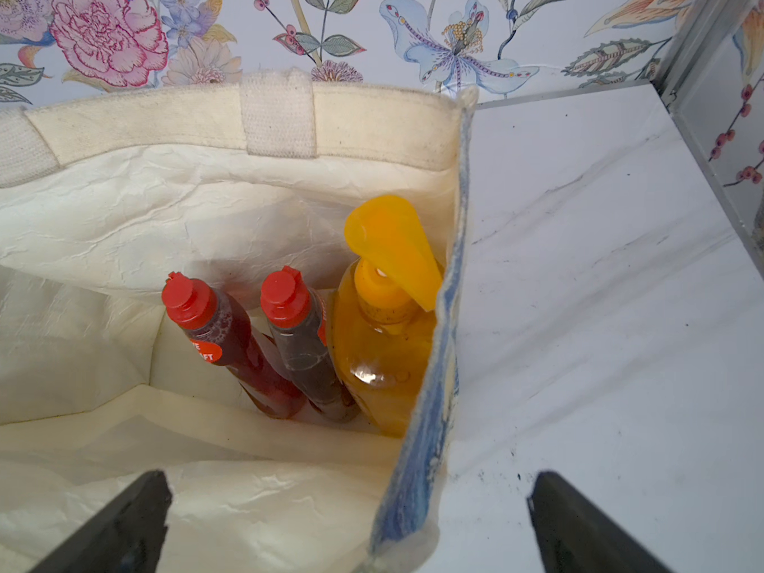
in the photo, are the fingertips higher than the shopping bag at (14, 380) Nope.
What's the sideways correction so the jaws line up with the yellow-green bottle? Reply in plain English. In the left-right direction, the yellow-green bottle is displaced from the claw by 1.1 in right.
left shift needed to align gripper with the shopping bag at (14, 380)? Yep.
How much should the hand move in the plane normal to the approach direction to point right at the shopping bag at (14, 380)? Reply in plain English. The in-plane displacement from the gripper axis to the shopping bag at (14, 380) amounts to 10.3 in left and 4.3 in down.
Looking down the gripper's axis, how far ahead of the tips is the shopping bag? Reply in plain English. Projected onto the approach axis, the distance from the fingertips to the shopping bag comes to 6.5 in.
